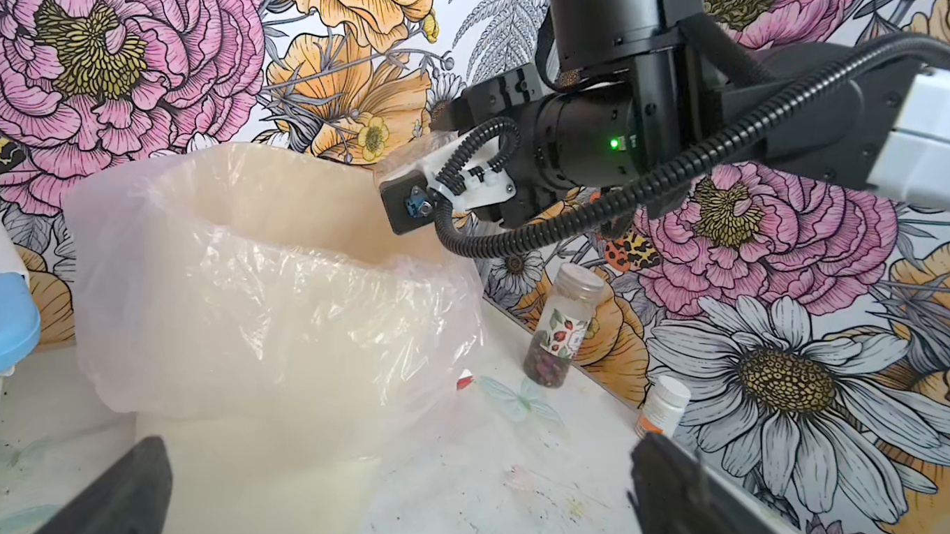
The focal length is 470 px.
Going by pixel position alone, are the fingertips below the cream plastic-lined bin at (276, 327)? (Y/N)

Y.

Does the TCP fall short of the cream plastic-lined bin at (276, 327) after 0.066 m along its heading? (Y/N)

Y.

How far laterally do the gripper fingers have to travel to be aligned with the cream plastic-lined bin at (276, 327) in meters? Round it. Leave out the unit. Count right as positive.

-0.07

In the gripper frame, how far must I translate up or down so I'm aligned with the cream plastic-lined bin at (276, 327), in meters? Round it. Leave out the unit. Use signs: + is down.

0.08

